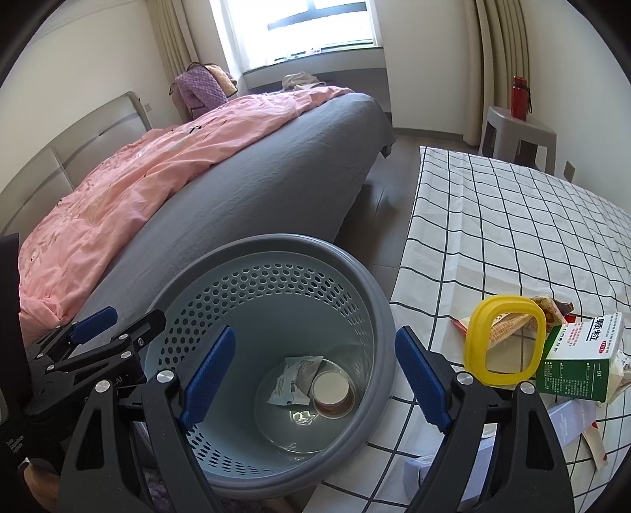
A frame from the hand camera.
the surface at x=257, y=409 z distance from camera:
36.8 cm
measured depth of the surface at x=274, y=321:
35.7 cm
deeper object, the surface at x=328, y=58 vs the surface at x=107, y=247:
the surface at x=328, y=58
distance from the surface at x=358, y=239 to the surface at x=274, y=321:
68.6 cm
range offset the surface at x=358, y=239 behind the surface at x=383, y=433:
84.2 cm
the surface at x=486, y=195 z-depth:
29.2 cm
